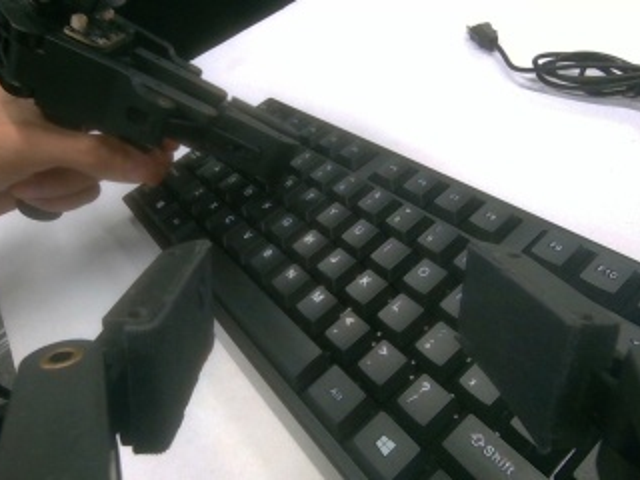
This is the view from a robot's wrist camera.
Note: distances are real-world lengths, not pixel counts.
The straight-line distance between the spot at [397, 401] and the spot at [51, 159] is 19.3cm.
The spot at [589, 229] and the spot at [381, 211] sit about 9.3cm from each other.
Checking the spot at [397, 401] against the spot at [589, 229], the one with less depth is the spot at [397, 401].
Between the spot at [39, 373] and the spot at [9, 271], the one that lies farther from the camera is the spot at [9, 271].
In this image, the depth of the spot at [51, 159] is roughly 20.6cm.
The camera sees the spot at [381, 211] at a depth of 20.7cm.
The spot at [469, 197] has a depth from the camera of 19.9cm.
